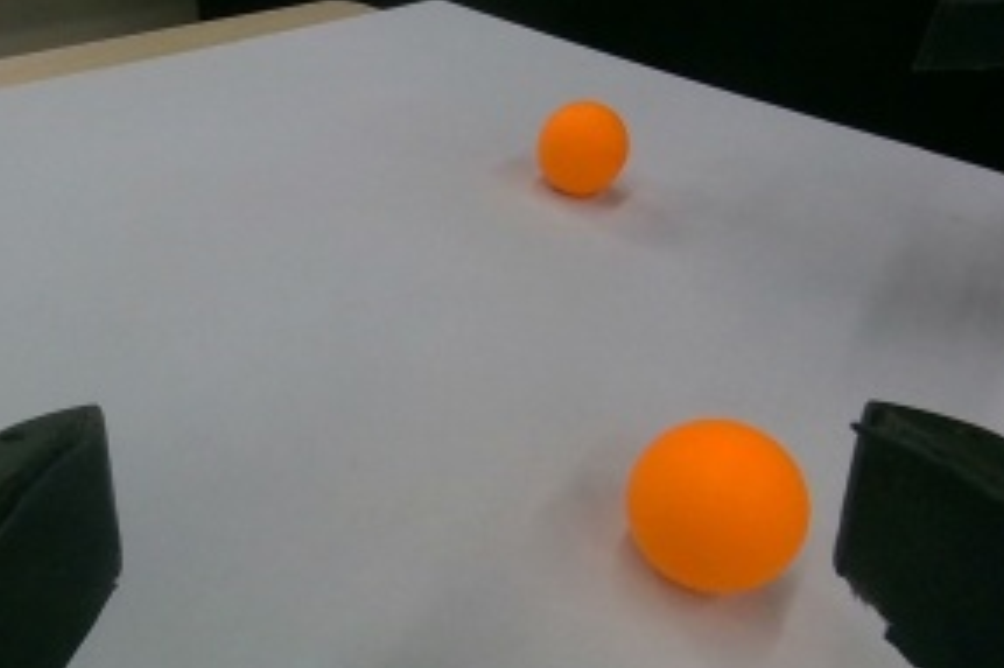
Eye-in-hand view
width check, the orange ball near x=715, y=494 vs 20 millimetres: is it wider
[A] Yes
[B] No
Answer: A
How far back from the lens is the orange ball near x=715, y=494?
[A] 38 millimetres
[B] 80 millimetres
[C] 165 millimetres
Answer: C
